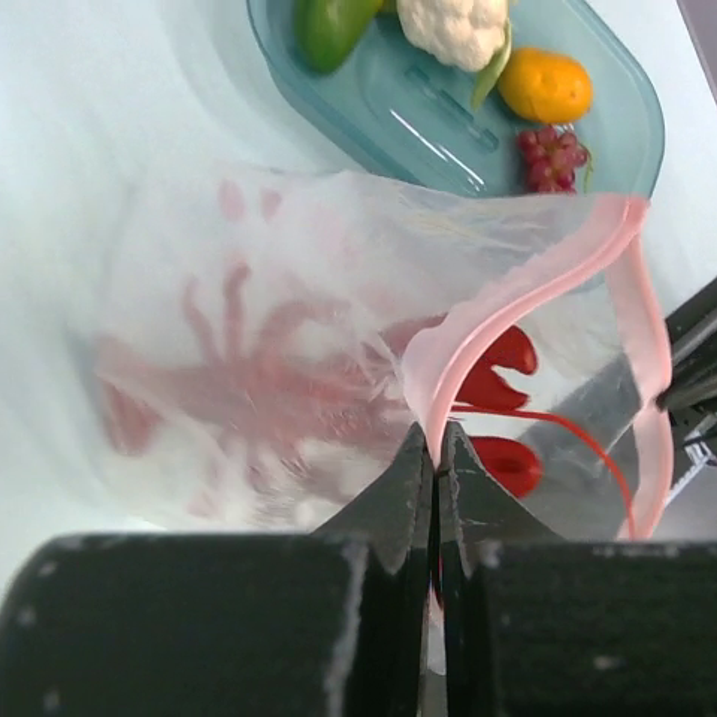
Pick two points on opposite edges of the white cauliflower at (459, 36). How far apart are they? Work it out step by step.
Real size ≈ 7.8 cm
Edges: (407, 36), (504, 36)
Apparent size = 504 - 407 = 97 px
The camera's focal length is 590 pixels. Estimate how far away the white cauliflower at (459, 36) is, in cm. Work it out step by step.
Depth = focal length * real size / apparent size = 590 * 7.8 / 97 = 47.4 cm
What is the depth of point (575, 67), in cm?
51.8
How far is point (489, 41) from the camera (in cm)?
45.9
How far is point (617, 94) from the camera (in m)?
0.55
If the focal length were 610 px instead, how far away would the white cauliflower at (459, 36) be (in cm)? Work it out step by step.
Depth = focal length * real size / apparent size = 610 * 7.8 / 97 = 49.1 cm
